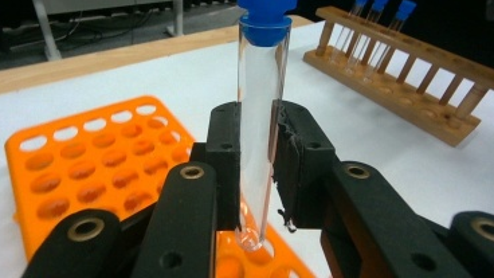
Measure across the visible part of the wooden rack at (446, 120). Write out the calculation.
Physical span ≈ 21.5 cm
Opposite edges: (319, 47), (474, 108)
Span in pixels = √((474 − 319)² + (108 − 47)²) = 167 px
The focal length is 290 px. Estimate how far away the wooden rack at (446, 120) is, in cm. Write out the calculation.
Distance from the camera = focal length × physical span / span in pixels = 290 × 21.5 / 167 = 37.3 cm
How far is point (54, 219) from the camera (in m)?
0.171
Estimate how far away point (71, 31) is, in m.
1.823
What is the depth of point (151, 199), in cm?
19.1
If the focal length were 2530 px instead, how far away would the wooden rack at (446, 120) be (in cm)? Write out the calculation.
Distance from the camera = focal length × physical span / span in pixels = 2530 × 21.5 / 167 = 325.7 cm
